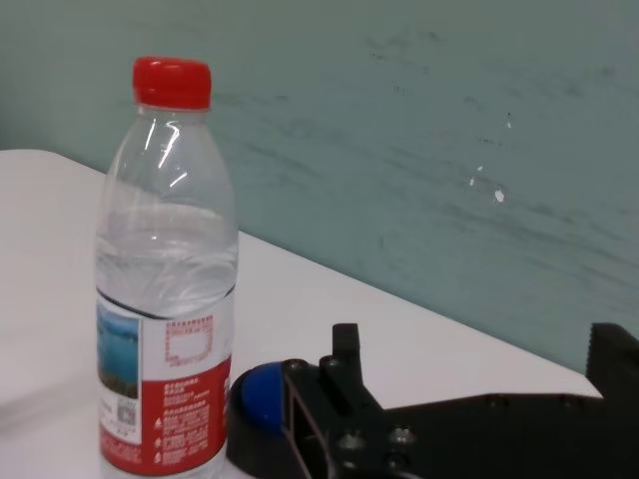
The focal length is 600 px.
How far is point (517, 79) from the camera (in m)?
0.47
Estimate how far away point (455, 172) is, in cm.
52.5
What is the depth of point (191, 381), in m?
0.28
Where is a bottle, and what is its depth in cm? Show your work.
Position in the image: (167, 230)
Edge pixels: (95, 267), (236, 267)
Apparent size = 236 − 95 = 141 px
True size ≈ 6.1 cm
Depth = focal length × true size ÷ apparent size = 600 × 6.1 ÷ 141 = 26.0 cm
